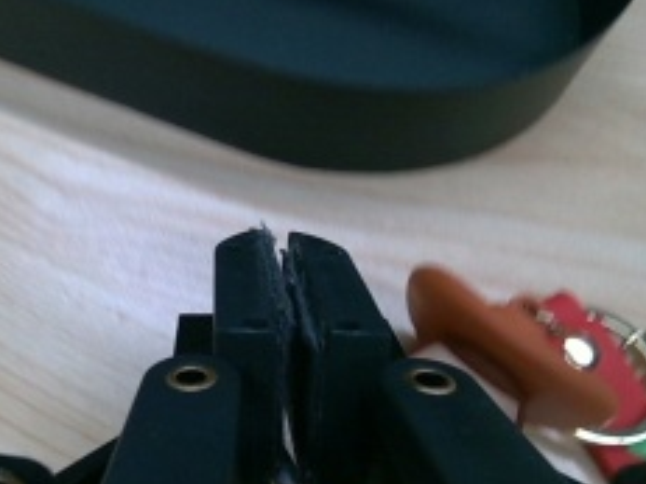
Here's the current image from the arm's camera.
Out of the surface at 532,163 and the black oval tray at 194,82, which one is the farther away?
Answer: The surface at 532,163.
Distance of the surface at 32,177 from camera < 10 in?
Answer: Yes.
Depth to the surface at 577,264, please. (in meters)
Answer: Approximately 0.153 m.
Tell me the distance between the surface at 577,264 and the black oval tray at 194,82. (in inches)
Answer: Approximately 3.9 in.
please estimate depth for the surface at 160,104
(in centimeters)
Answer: Approximately 14.9 cm.
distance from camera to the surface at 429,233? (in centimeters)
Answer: Approximately 15.1 cm.
